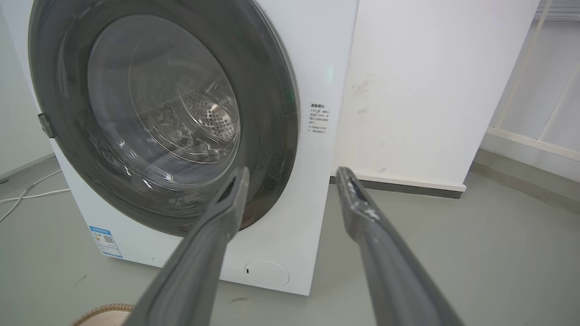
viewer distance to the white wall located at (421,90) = 83.4 cm
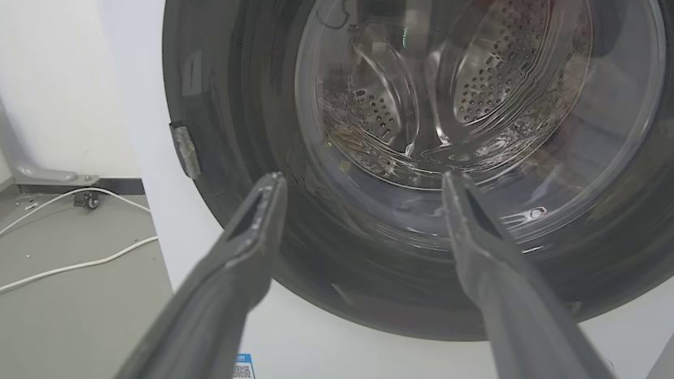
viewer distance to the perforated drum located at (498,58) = 35.0 cm
